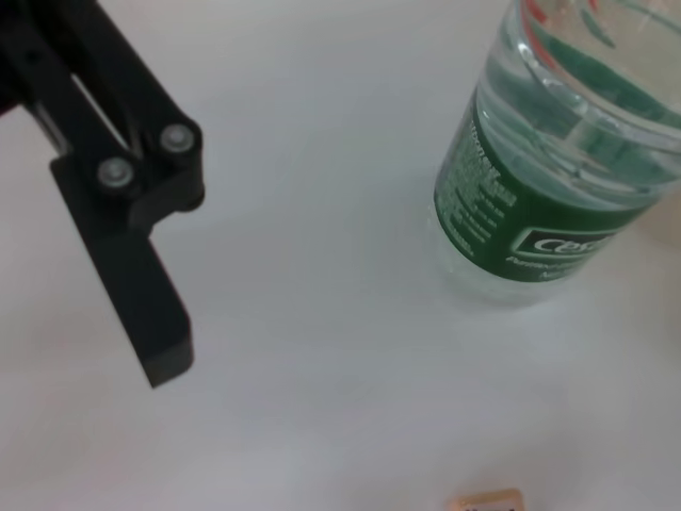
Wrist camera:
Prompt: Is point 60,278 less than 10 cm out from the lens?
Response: Nope.

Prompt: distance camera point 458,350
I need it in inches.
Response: Roughly 9.0 in from the viewpoint.

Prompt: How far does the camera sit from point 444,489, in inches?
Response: It's 8.3 in away.

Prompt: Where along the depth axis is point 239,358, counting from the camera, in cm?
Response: 22.1 cm or so.

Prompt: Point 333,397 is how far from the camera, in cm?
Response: Around 21.9 cm.

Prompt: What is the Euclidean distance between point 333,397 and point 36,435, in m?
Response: ~0.094 m

